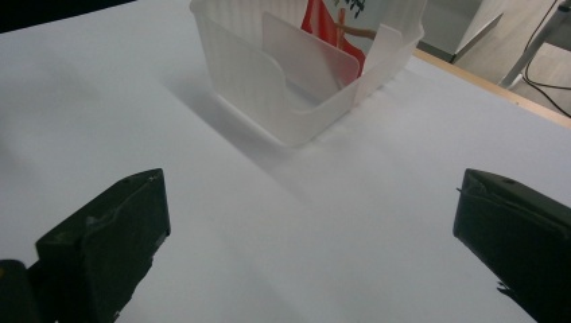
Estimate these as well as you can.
The surface at x=364, y=38 is how far from the camera in cm? Just the number.
24.6

Tell me if the surface at x=213, y=296 is farther away than the bin at x=296, y=81. Write 1 for yes and 0 for no.
0

Taking depth into account, what's the distance between the surface at x=376, y=76 and the surface at x=411, y=14 in cm? Just the number.
10.3

Which sits in front relative to the camera, the surface at x=467, y=96 or the packet at x=326, y=27?
packet at x=326, y=27

